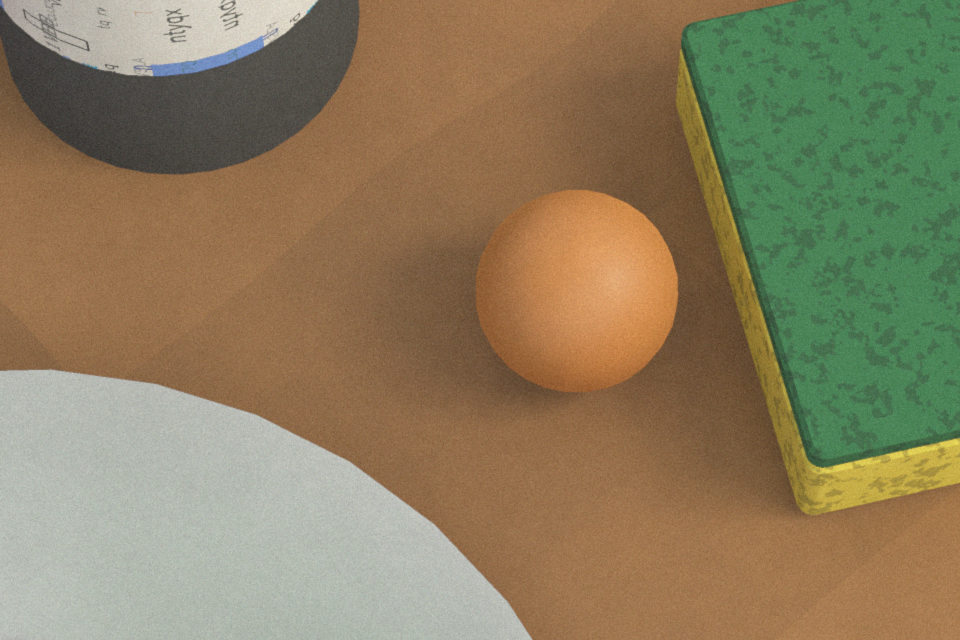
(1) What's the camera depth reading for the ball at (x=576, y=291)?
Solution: 61.5 centimetres.
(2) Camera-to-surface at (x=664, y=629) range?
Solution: 62.4 centimetres.
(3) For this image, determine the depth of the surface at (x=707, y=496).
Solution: 63.7 centimetres.
